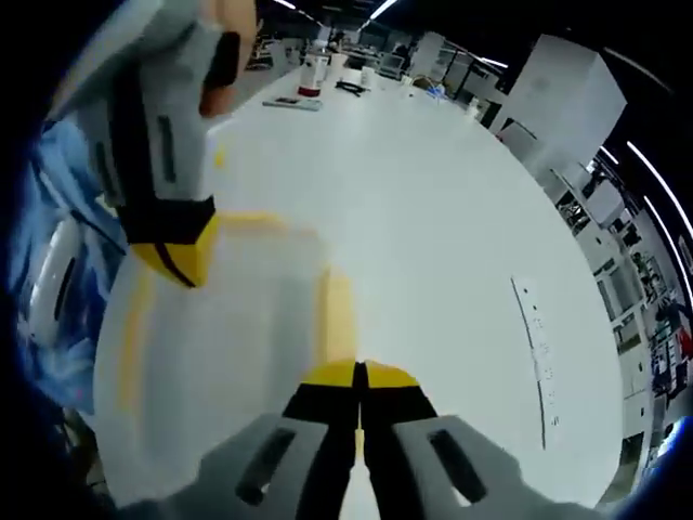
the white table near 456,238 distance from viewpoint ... 32.8 centimetres
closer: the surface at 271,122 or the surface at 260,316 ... The surface at 260,316
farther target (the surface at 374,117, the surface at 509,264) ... The surface at 374,117
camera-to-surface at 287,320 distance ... 19.8 centimetres
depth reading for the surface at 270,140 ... 36.2 centimetres
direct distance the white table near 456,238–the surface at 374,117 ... 45.4 centimetres
